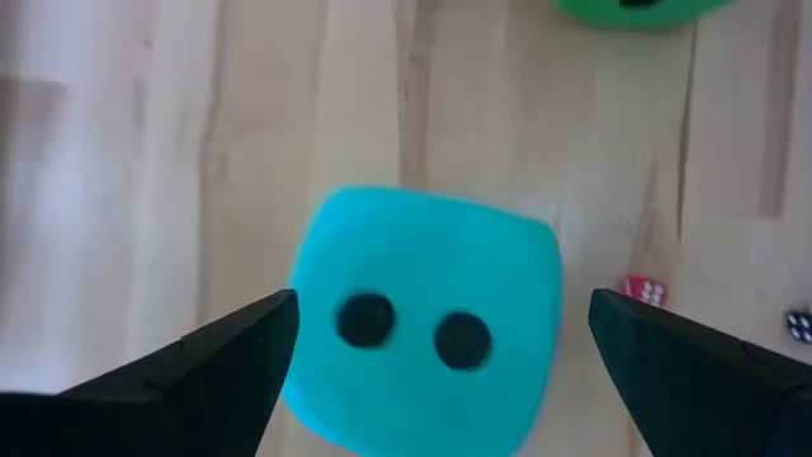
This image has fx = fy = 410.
The lateral and vertical move bringing the gripper in line with the teal die at x=425, y=316 is 0.6 cm to the left and 0.3 cm down.
